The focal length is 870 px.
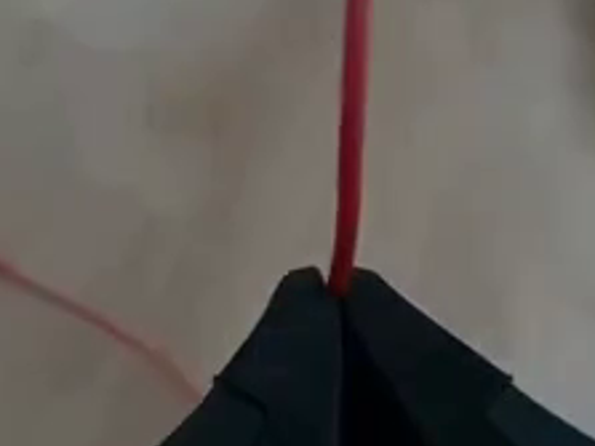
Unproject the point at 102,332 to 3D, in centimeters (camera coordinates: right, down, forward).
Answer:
(-6.0, 3.3, 26.7)

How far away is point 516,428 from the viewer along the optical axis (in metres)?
0.068

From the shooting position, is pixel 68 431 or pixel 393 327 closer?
pixel 393 327

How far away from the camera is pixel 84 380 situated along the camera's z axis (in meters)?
0.258

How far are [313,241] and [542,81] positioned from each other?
168 millimetres

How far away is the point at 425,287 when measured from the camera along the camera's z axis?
0.327m

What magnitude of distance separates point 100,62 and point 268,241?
92 mm

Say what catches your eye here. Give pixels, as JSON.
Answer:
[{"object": "red wire", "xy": [345, 249]}]

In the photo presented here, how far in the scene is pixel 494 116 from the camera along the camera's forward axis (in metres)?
0.392

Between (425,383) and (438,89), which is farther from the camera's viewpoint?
(438,89)

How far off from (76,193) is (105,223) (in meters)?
0.014

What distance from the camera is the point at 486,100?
0.395 metres

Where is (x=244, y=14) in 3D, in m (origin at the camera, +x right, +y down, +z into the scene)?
(-0.023, -0.088, 0.361)

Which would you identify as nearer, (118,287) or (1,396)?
(1,396)

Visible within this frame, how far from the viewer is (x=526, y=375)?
326 millimetres

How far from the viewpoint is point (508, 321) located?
0.335 meters

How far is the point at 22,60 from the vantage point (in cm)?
30.4

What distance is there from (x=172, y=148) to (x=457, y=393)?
0.249 meters
